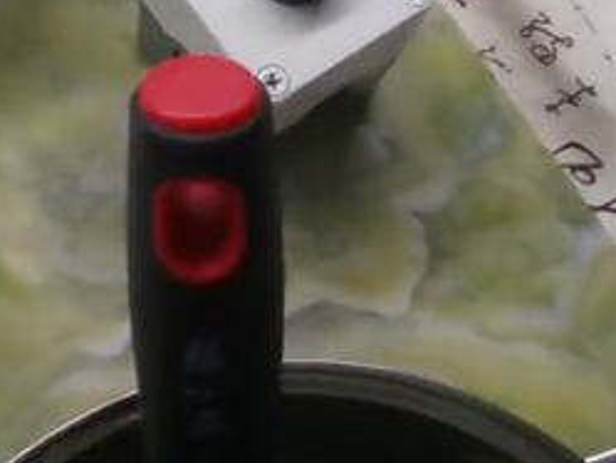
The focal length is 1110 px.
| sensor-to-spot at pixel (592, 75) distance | 0.457m |
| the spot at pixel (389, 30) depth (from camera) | 0.369m |
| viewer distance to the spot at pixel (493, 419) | 0.295m |
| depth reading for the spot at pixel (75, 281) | 0.411m |
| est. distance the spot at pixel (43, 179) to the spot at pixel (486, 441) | 0.207m |
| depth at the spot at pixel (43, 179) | 0.418m |
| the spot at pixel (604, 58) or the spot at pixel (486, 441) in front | the spot at pixel (486, 441) |
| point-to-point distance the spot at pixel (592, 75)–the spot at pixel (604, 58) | 0.010m |
